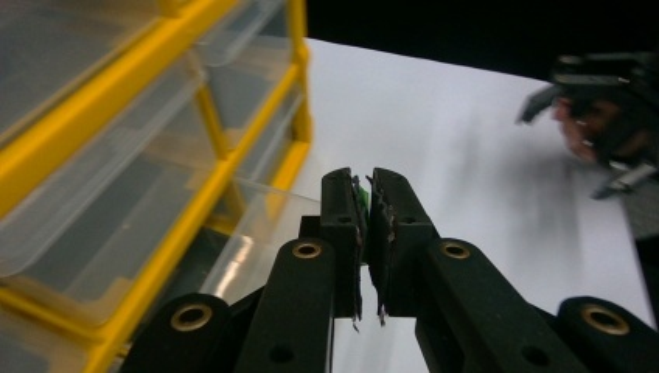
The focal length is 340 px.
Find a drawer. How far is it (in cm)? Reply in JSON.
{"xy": [83, 232], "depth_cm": 13.7}
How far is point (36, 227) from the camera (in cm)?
10.9
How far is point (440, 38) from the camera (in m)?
0.58
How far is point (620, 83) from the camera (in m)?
0.28
